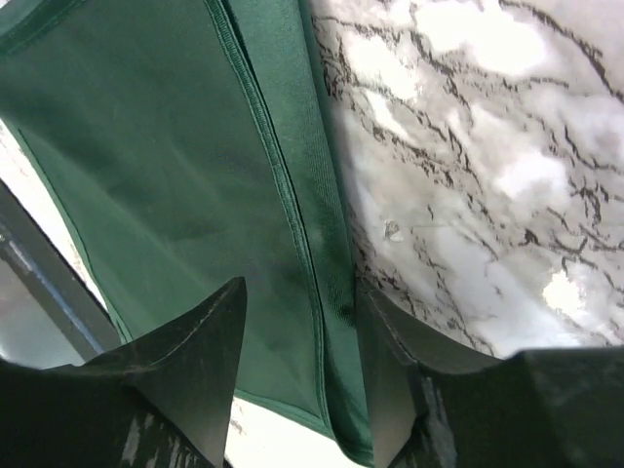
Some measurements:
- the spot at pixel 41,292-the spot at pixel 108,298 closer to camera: The spot at pixel 108,298.
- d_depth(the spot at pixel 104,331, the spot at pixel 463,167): 238 millimeters.
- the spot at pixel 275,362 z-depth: 202 millimeters.
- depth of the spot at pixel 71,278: 334 millimeters.
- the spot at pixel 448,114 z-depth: 107 millimeters.
